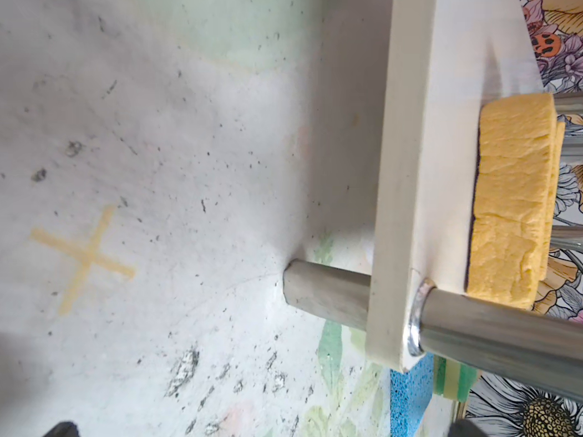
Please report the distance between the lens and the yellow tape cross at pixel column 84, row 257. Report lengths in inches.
4.2

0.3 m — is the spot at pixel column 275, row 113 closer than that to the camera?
yep

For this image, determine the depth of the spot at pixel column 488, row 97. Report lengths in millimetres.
231

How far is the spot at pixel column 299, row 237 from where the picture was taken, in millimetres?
199

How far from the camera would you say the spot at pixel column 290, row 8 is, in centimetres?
17.5

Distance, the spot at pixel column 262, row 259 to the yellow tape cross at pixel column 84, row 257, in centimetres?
8.3

